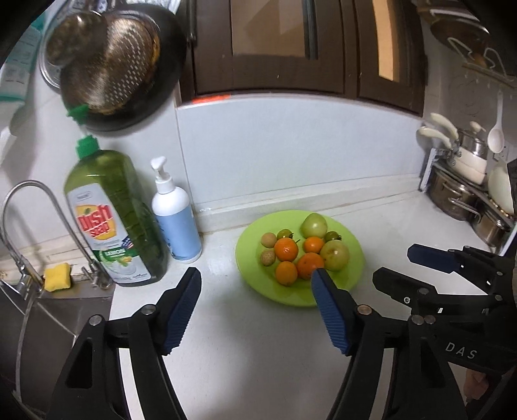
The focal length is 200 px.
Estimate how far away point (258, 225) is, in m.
0.383
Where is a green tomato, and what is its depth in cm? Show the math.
Pixel: (315, 225)
Opposite edges: (301, 225), (327, 225)
Apparent size = 327 - 301 = 26 px
Real size ~ 4.7 cm
Depth = focal length * real size / apparent size = 200 * 4.7 / 26 = 36.2 cm
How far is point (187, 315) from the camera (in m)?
0.088
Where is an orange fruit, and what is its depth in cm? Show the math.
Pixel: (309, 261)
Opposite edges: (298, 274), (320, 256)
Apparent size = sqrt((320 - 298)**2 + (274 - 256)**2) = 28 px
Real size ~ 4.2 cm
Depth = focal length * real size / apparent size = 200 * 4.2 / 28 = 30.0 cm
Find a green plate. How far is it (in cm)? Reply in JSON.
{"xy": [259, 276], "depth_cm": 29.1}
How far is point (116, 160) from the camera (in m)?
0.204
